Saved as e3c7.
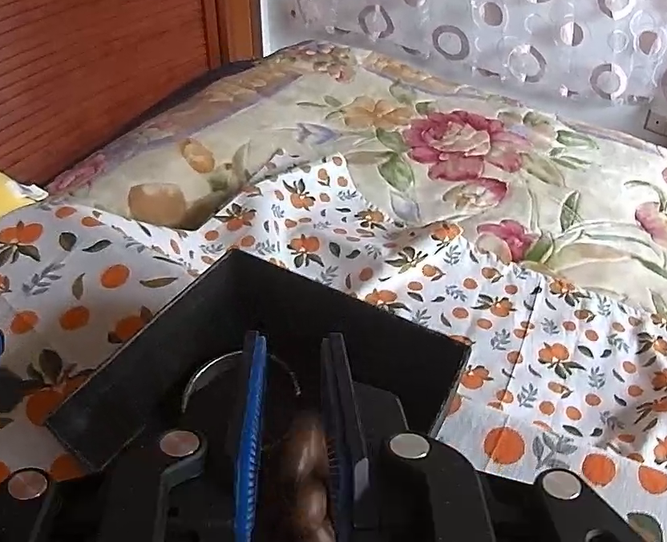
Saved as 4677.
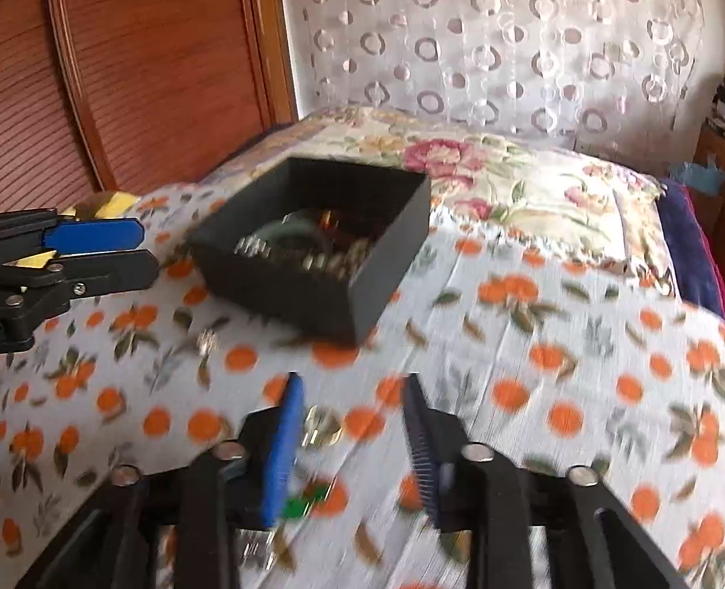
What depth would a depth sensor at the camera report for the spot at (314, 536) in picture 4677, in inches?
The camera is 5.2 inches from the spot at (314, 536) in picture 4677.
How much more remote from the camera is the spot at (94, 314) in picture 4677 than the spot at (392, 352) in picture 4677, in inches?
by 1.7 inches
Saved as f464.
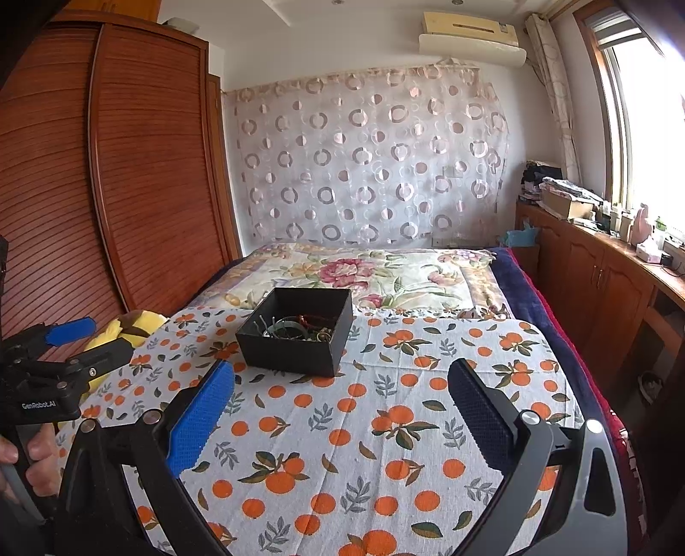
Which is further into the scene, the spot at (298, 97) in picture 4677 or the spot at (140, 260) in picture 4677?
The spot at (298, 97) in picture 4677 sits farther back.
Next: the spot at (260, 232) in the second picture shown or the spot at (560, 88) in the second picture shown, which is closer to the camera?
The spot at (260, 232) in the second picture shown, I think.
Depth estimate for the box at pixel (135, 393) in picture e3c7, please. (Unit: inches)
Around 8.1 inches.
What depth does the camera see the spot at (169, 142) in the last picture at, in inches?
It's roughly 34.3 inches from the lens.
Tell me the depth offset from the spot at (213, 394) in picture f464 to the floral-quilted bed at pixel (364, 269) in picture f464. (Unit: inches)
Estimated 45.9 inches.
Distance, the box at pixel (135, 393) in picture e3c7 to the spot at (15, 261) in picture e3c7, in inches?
Best guess: 7.7 inches.
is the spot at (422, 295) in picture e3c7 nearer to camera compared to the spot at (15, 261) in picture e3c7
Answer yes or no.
no
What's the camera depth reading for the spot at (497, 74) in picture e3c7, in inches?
70.6 inches or so.
